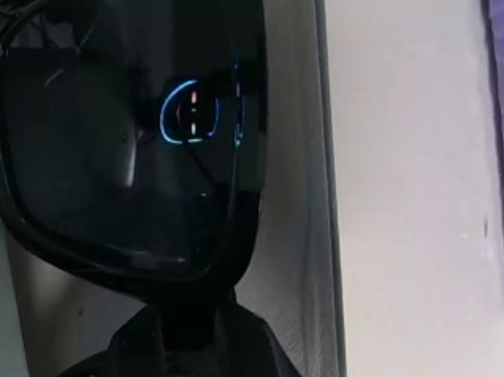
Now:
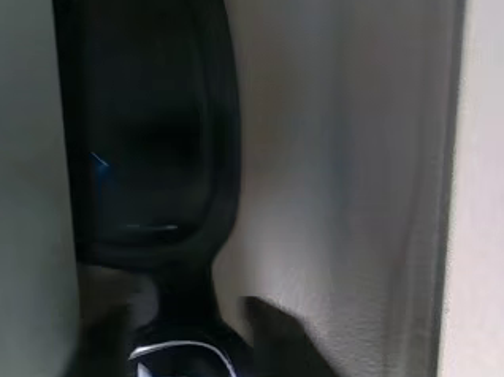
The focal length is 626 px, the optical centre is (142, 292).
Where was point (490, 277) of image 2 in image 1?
[404, 284]
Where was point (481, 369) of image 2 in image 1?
[407, 370]
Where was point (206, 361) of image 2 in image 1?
moved
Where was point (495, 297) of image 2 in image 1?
[411, 301]
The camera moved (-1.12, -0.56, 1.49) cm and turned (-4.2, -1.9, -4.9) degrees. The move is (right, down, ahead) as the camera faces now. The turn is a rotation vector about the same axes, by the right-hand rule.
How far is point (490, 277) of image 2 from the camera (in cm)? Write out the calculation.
In image 1: (404, 284)
Lens distortion: small
Without the rotation = (404, 284) rotated by (4.2, 1.9, 4.9) degrees = (431, 261)
Parallax in x = 431 − 490 = -59 px
Pixels from centre = 431 − 142 = 289 px
Depth = (focal length × move right − pixels from centre × move ahead) ÷ parallax = (626 × (-1.12) − 289 × 1.49) ÷ (-59) = (-701.12 − 430.61) ÷ (-59) = -1131.73 ÷ (-59) = 19.2 cm
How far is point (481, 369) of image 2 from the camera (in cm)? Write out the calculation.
In image 1: (407, 370)
Lens distortion: small
Without the rotation = (407, 370) rotated by (4.2, 1.9, 4.9) degrees = (424, 348)
Parallax in x = 424 − 481 = -57 px
Pixels from centre = 424 − 142 = 282 px
Depth = (focal length × move right − pixels from centre × move ahead) ÷ parallax = (626 × (-1.12) − 282 × 1.49) ÷ (-57) = (-701.12 − 420.18) ÷ (-57) = -1121.3 ÷ (-57) = 19.7 cm
